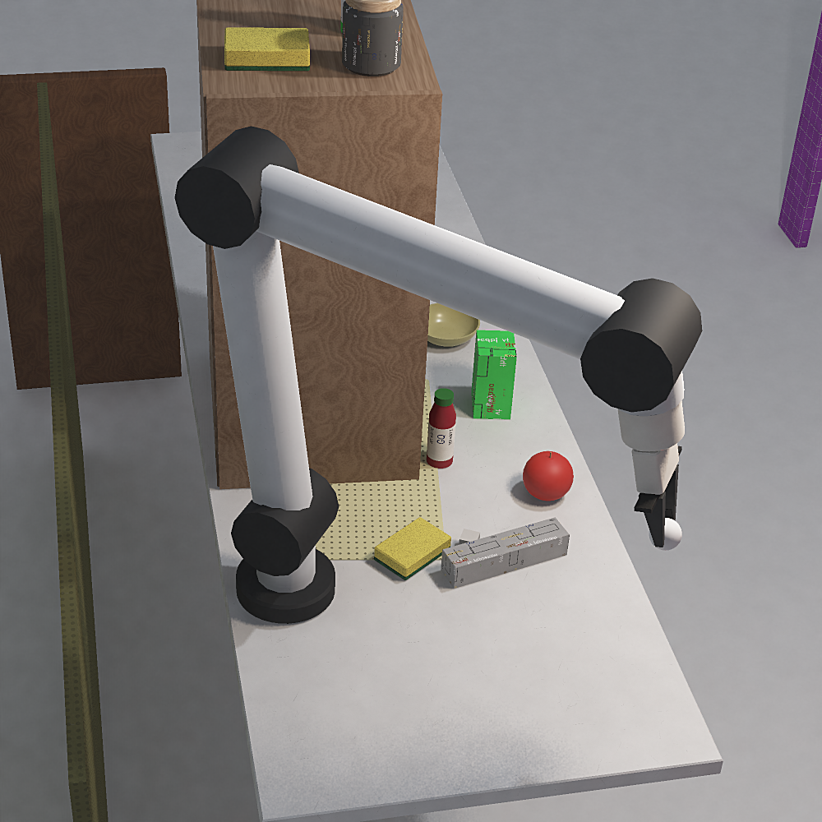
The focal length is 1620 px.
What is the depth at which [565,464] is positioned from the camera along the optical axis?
2.48 metres

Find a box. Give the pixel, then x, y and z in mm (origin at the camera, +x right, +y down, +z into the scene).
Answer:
(504, 552), at (135, 205, 2349)

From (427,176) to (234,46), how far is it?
0.31 m

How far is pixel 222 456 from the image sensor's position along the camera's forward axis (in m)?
2.46

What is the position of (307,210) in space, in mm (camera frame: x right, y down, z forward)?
(-122, -235, 1897)

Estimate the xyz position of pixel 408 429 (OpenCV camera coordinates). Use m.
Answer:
(-0.003, 0.028, 2.477)

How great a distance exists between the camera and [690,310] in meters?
1.83

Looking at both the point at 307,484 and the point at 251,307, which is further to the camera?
the point at 307,484

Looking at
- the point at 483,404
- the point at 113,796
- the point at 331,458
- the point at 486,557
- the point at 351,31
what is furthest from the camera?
the point at 113,796

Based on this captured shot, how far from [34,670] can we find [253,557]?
127.4 centimetres

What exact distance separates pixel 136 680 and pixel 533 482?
1.21 meters

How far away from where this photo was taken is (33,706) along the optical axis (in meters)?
3.24

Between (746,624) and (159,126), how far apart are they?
1.74m

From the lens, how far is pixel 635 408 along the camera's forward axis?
5.952 feet

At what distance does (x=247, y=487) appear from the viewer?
2.50 meters

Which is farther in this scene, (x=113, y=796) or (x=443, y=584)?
(x=113, y=796)

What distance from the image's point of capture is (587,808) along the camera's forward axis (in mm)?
3099

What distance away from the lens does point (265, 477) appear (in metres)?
2.16
